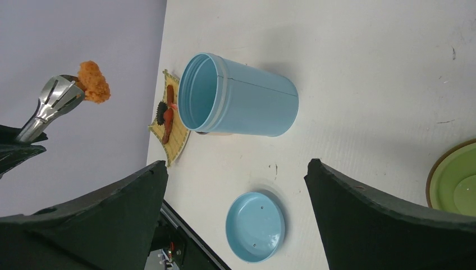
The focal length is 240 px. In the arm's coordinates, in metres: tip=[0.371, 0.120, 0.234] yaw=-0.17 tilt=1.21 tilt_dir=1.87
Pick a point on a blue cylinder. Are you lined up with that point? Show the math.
Blue cylinder: at (237, 98)
Going straight down, the gripper lands at: (378, 164)
Offset right in the image ≈ -0.114 m
Offset up in the image ≈ 0.083 m
Image right, in the arm's axes = (cos(yaw), sin(yaw)) = (cos(-0.17), sin(-0.17)) = (0.986, -0.169)
Image up, in the arm's axes = (-sin(yaw), cos(yaw)) = (0.169, 0.986)
Move = offset right · image right + offset up · image up = -0.114 · (0.986, -0.169) + 0.083 · (0.169, 0.986) = (-0.098, 0.101) m
New position = tip + move = (0.371, 0.120) + (-0.098, 0.101) = (0.273, 0.221) m
Length of the move = √((-0.098)² + 0.101²) = 0.141 m
Lined up (within 0.02 m)? 0.141 ≥ 0.02, so no
